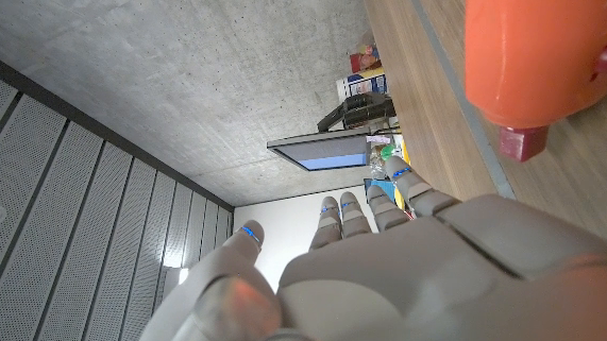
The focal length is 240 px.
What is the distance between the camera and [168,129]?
1488 mm

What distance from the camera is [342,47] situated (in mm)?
1103

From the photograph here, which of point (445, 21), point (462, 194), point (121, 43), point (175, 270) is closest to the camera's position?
point (445, 21)

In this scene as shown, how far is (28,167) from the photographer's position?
1043 mm

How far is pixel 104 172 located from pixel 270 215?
1.486m

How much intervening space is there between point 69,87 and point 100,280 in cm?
96.9

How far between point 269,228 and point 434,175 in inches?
87.66

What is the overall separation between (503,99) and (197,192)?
2308 mm

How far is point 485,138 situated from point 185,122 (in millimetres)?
1549

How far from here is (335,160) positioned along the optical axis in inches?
46.70

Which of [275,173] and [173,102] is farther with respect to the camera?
[275,173]

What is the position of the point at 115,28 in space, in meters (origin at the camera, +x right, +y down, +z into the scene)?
(-0.776, -0.538, 0.942)

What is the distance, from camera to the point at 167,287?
1.640 meters

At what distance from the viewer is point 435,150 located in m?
0.347

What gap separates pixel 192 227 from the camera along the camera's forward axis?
6.572 feet

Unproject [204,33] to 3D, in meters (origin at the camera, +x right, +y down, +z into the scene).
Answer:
(-0.423, -0.535, 0.992)

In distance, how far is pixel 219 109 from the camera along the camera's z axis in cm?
137.7

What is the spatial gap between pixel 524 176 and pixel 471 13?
12.6cm

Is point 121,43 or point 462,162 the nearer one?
point 462,162

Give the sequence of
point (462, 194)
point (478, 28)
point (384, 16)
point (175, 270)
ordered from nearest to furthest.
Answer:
point (478, 28) → point (462, 194) → point (384, 16) → point (175, 270)

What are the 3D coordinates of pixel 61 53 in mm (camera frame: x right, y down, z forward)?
(-1090, -482, 1015)

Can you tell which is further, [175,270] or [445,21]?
[175,270]

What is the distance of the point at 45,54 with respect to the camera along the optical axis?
1.012m
